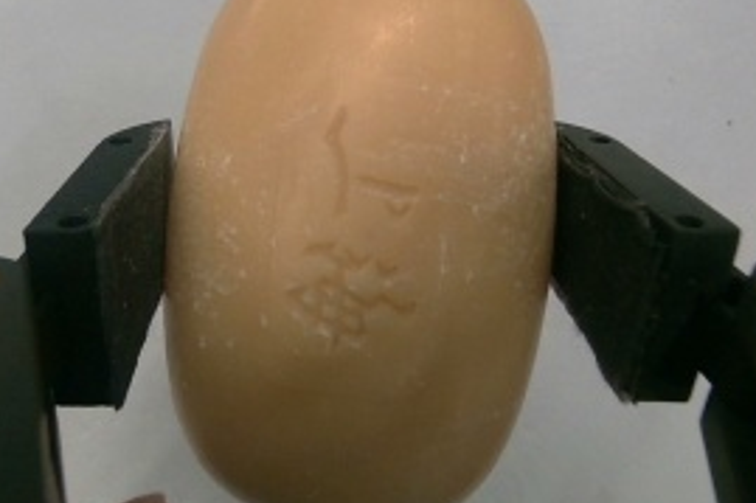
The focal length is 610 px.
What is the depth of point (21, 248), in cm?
16.8
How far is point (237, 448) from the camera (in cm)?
8.6
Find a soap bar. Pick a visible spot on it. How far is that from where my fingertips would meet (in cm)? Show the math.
Where the fingertips would meet: pixel (342, 153), depth ≈ 10.8 cm
Soap bar: pixel (361, 200), depth ≈ 8.0 cm
Forward = object depth − fingertip depth = 8.0 − 10.8 = -2.8 cm
Right of the fingertips ≈ 0.1 cm
Down from the fingertips ≈ 0.7 cm
Distance = √(forward² + right² + down²) = √((-2.8)² + 0.1² + 0.7²) = 2.9 cm
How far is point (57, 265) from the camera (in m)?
0.072
